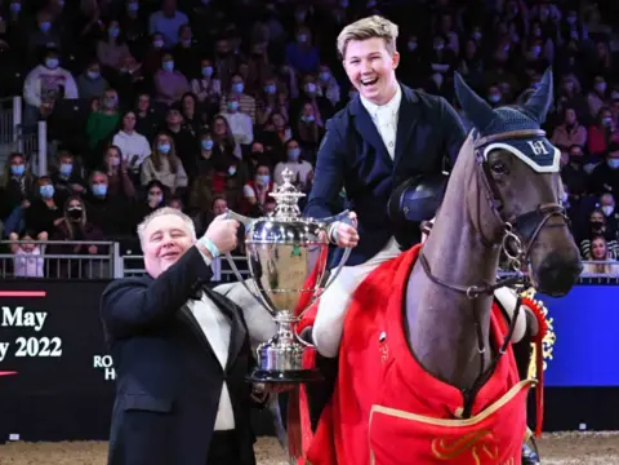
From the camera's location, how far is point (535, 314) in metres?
4.94

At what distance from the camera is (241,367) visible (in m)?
4.84

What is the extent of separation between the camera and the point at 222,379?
15.2 feet

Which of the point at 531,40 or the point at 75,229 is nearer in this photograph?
the point at 75,229

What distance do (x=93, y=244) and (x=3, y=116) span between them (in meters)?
3.54

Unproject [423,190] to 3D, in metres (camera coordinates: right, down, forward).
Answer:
(0.41, -0.15, 4.71)

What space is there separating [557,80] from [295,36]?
141 inches

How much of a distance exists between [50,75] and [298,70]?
124 inches

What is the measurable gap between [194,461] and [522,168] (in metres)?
1.52

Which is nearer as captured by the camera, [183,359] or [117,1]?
[183,359]

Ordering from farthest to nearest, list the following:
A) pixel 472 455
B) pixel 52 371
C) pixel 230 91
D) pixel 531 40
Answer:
pixel 531 40, pixel 230 91, pixel 52 371, pixel 472 455

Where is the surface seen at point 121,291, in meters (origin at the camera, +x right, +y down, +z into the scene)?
(-0.66, 0.21, 4.63)

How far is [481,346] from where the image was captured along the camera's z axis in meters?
4.27

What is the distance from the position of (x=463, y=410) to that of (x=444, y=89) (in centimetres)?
1128

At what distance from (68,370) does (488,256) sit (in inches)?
252

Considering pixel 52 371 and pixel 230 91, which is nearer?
pixel 52 371

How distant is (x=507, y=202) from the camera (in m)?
3.90

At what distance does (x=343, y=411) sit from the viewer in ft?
15.1

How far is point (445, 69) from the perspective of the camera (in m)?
16.0

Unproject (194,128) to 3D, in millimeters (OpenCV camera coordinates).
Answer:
(-1169, -1052, 13280)

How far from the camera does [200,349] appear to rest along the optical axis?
4610 mm

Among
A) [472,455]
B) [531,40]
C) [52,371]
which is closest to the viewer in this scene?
[472,455]

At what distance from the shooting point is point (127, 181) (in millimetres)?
12114
